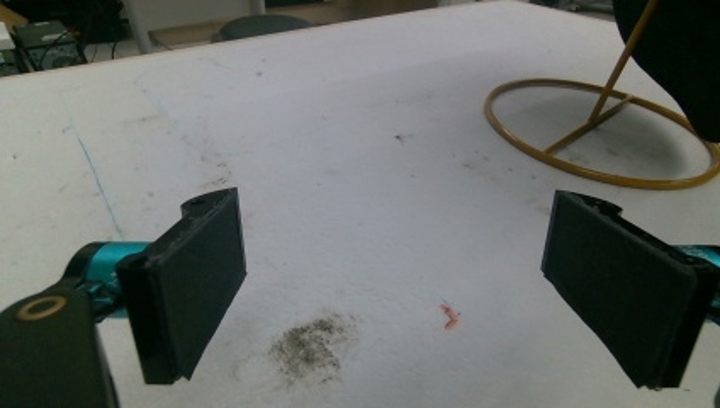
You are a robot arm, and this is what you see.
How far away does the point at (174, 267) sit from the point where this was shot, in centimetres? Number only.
6.8
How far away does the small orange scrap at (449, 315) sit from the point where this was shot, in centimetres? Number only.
14.5
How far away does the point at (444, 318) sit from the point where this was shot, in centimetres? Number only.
14.4
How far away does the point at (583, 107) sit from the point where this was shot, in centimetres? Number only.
30.1
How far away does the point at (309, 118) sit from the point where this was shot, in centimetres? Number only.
26.5
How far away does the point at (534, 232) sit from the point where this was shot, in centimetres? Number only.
18.4
